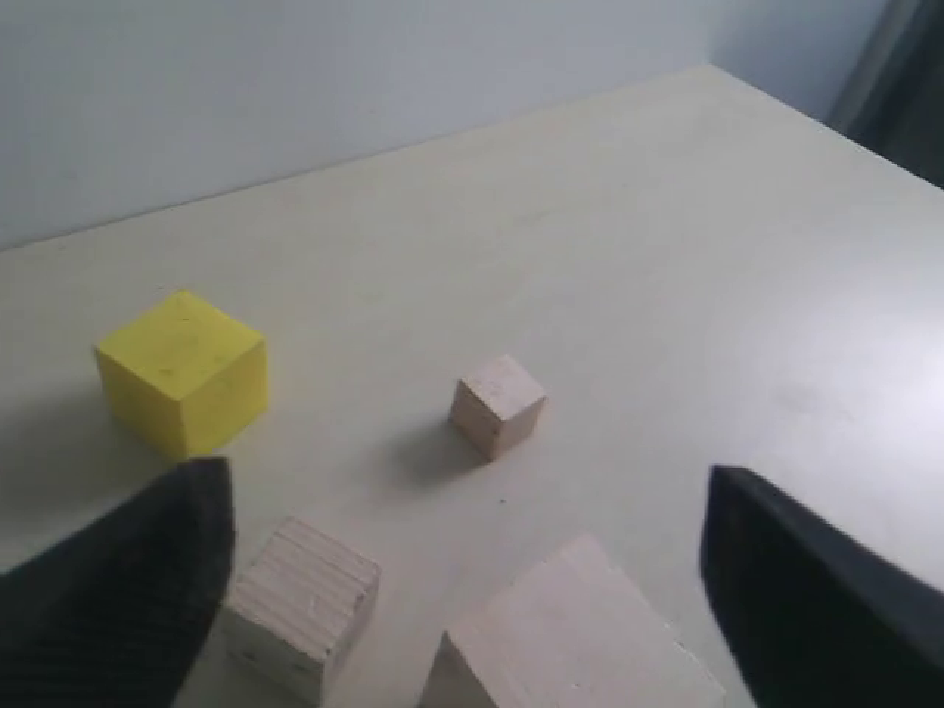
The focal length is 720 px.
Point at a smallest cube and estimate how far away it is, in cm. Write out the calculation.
Location: (499, 401)
Edge pixels: (466, 436), (527, 375)
Size in the image = sqrt((527 - 466)^2 + (436 - 375)^2) = 86 px
Physical size ≈ 5.3 cm
Depth = focal length * physical size / size in the image = 720 * 5.3 / 86 = 44.4 cm
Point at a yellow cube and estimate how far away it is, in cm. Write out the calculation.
Location: (182, 372)
Edge pixels: (121, 419), (253, 332)
Size in the image = sqrt((253 - 121)^2 + (419 - 332)^2) = 158 px
Physical size ≈ 8.8 cm
Depth = focal length * physical size / size in the image = 720 * 8.8 / 158 = 40.1 cm
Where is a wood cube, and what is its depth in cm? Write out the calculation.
Location: (297, 612)
Edge pixels: (261, 674), (336, 542)
Size in the image = sqrt((336 - 261)^2 + (674 - 542)^2) = 152 px
Physical size ≈ 6.5 cm
Depth = focal length * physical size / size in the image = 720 * 6.5 / 152 = 30.8 cm
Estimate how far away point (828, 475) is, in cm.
47.6
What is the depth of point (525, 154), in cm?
70.8
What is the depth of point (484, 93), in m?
0.700
